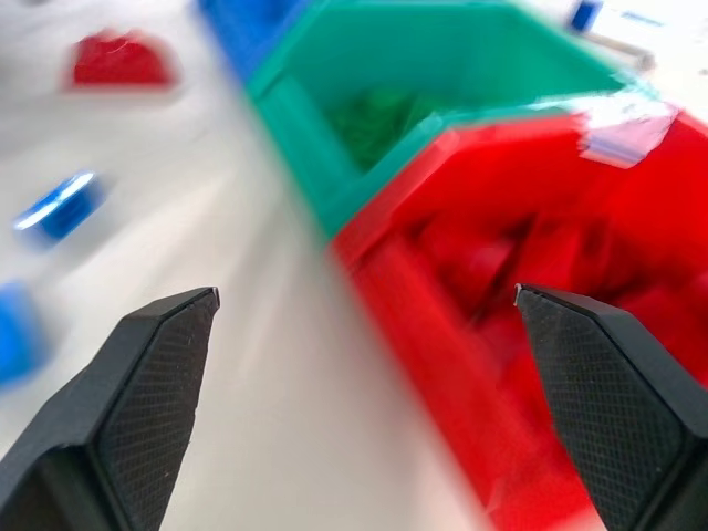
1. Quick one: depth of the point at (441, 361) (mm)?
151 millimeters, roughly.
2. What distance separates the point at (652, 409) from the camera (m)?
Depth: 0.060 meters.
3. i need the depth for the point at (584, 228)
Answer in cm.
19.7 centimeters.
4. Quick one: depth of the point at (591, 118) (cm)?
That's 19.2 centimeters.
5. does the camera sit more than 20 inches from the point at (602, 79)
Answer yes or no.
no
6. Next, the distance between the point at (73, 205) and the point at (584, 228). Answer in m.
approx 0.233 meters
